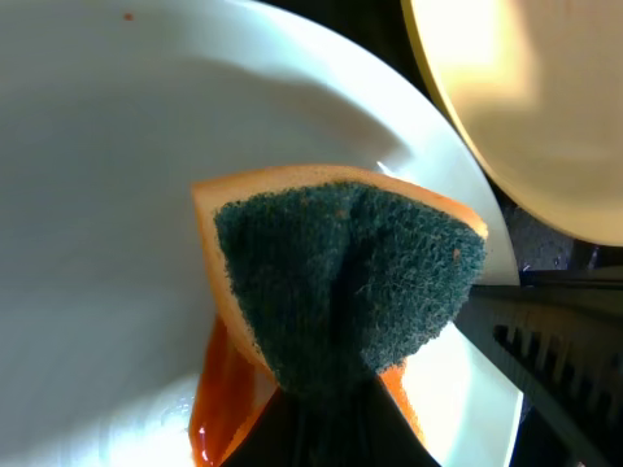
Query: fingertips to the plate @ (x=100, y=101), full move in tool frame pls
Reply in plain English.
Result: Using the gripper's own axes, the move from the fingertips to the plate @ (x=100, y=101) is 1.9 in left, 2.3 in up and 0.9 in forward.
